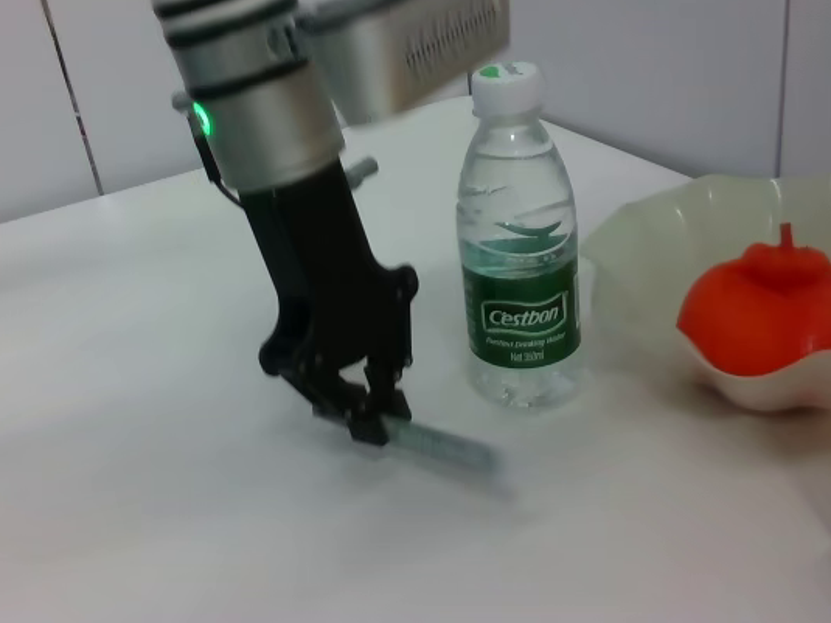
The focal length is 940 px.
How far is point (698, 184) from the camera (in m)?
0.582
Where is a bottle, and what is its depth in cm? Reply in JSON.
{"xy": [518, 229], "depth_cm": 45.7}
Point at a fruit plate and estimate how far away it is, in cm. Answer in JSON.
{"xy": [659, 243], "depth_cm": 56.6}
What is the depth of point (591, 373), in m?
0.525
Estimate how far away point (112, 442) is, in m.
0.533
